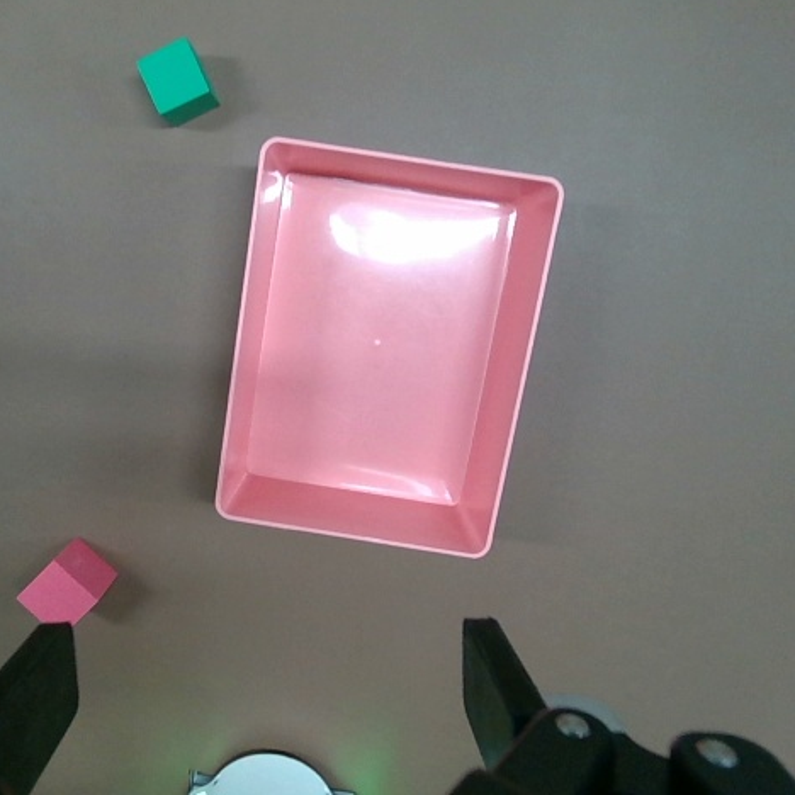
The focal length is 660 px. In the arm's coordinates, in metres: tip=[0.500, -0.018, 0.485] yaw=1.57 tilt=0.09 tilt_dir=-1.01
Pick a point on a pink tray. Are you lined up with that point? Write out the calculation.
Pink tray: at (496, 473)
Where the gripper would land: (336, 368)
Error right in the image: about 0.140 m
Error up in the image: about -0.081 m
Image right, in the arm's axes = (cos(yaw), sin(yaw)) = (cos(1.57), sin(1.57)) = (0.001, 1.000)
Image up, in the arm's axes = (-sin(yaw), cos(yaw)) = (-1.000, 0.001)
Move = error right * image right + error up * image up = 0.140 * (0.001, 1.000) + (-0.081) * (-1.000, 0.001) = (0.081, 0.140) m
Goal = tip + move = (0.500, -0.018) + (0.081, 0.140) = (0.581, 0.122) m
Distance to move = sqrt(0.081^2 + 0.140^2) = 0.162 m
Lined up (within 0.02 m)? 0.162 >= 0.02, so no
